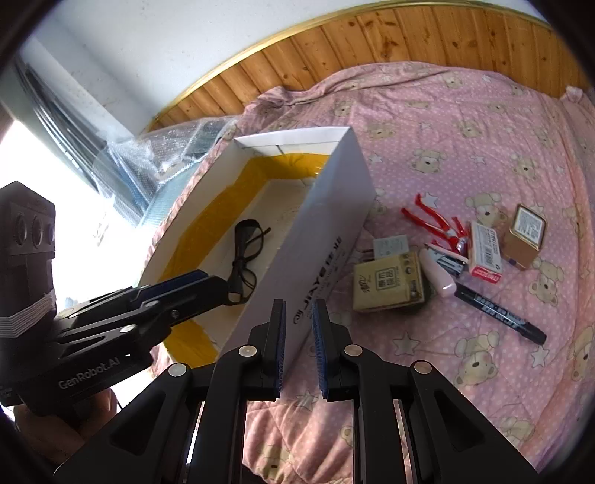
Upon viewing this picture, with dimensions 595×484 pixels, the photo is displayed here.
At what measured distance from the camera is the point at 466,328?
6.94 inches

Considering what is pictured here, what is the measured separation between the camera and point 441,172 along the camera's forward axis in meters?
0.277

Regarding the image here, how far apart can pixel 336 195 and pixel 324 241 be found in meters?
0.049

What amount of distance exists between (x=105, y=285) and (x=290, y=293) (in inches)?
40.17

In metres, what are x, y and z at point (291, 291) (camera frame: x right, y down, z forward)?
(-0.003, 0.042, 0.211)

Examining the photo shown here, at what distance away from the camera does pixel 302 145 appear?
0.292 metres

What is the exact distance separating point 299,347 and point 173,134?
86.4 cm

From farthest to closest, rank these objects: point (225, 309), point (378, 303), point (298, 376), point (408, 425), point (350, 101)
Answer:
point (350, 101), point (225, 309), point (298, 376), point (378, 303), point (408, 425)

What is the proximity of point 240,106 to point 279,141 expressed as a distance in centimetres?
51.7

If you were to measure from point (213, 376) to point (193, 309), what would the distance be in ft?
0.204

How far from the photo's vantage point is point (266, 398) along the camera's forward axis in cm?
6.7

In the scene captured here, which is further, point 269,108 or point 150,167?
point 150,167

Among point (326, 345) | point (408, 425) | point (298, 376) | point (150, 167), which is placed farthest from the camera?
point (150, 167)

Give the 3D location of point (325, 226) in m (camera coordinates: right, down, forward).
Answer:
(0.032, -0.020, 0.231)

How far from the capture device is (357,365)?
0.227 ft

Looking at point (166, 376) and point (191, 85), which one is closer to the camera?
point (166, 376)

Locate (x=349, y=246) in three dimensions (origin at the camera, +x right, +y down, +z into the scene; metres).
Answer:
(0.069, 0.000, 0.282)

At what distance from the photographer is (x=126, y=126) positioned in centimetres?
68.4

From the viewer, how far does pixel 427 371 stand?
6.1 cm

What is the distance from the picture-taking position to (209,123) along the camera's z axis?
2.206 feet

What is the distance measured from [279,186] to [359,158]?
201 mm

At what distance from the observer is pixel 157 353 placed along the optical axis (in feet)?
1.229

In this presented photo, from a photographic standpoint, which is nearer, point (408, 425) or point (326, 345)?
point (408, 425)
